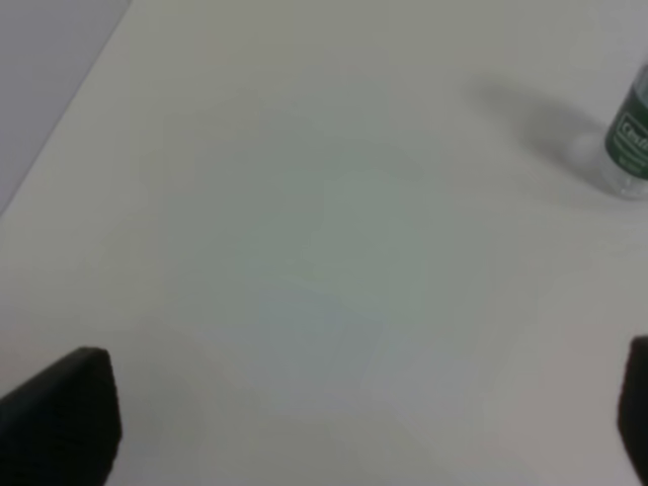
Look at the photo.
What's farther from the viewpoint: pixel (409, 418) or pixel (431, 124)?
Pixel (431, 124) is farther.
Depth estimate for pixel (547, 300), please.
I'd say 15.6 inches.
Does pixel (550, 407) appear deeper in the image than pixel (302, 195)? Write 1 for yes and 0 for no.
0
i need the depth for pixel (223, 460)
Around 13.0 inches.
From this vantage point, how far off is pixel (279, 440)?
That's 13.3 inches.
